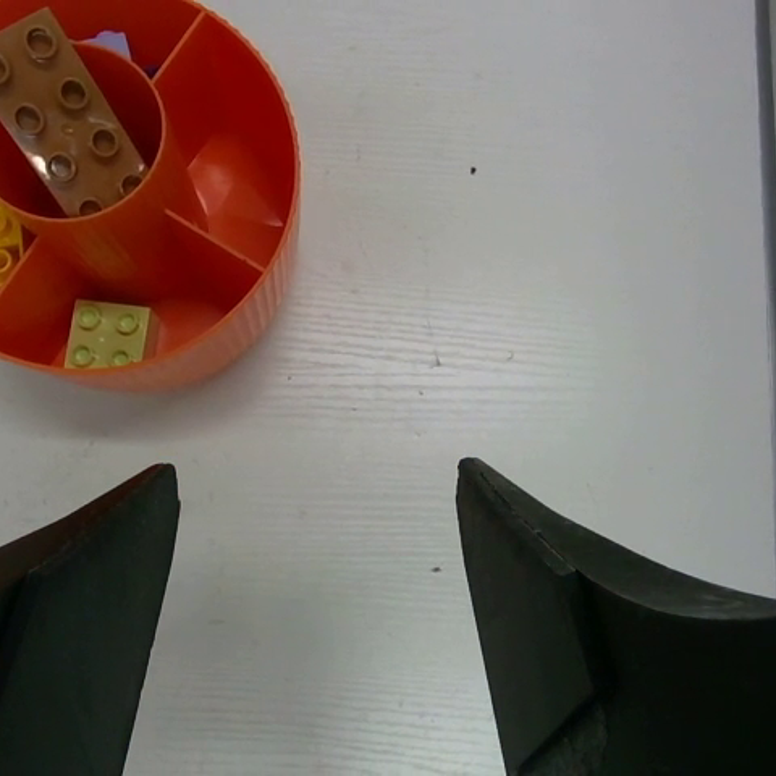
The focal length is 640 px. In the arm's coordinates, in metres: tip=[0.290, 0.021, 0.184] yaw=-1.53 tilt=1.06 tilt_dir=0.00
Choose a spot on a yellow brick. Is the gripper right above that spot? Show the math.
Yellow brick: at (112, 335)
Going straight down, the gripper lands at: (309, 494)
Gap right in the picture ≈ -0.081 m
Gap up in the picture ≈ 0.064 m
Picture right, in the arm's axes = (cos(yaw), sin(yaw)) = (cos(-1.53), sin(-1.53)) = (0.041, -0.999)
Picture up, in the arm's axes = (-sin(yaw), cos(yaw)) = (0.999, 0.041)
Move = gap right × picture right + gap up × picture up = -0.081 × (0.041, -0.999) + 0.064 × (0.999, 0.041) = (0.061, 0.084) m
Target = tip + move = (0.290, 0.021) + (0.061, 0.084) = (0.351, 0.105) m
Length of the move = √(0.061² + 0.084²) = 0.104 m
Lined up (within 0.02 m)? 0.104 ≥ 0.02, so no
